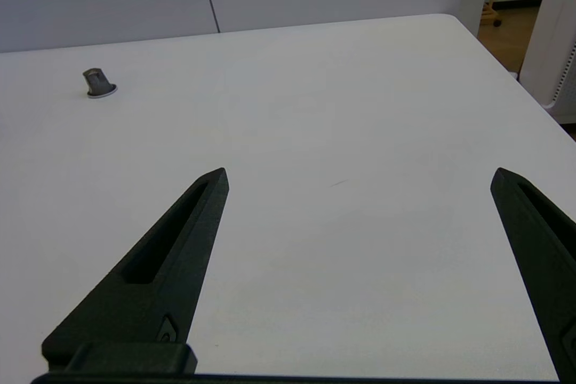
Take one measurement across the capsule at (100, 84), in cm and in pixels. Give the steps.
True span ≈ 3.7 cm
Edges: (96, 67), (103, 96)
Span in pixels = √((103 − 96)² + (96 − 67)²) = 30 px
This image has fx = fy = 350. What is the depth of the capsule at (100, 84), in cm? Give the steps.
Depth = focal length × true span ÷ span in pixels = 350 × 3.7 ÷ 30 = 43.2 cm
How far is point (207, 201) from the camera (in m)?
0.113
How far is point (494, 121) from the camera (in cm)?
38.1
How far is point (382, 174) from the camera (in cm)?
33.6
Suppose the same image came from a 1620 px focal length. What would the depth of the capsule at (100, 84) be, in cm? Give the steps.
Depth = focal length × true span ÷ span in pixels = 1620 × 3.7 ÷ 30 = 199.8 cm
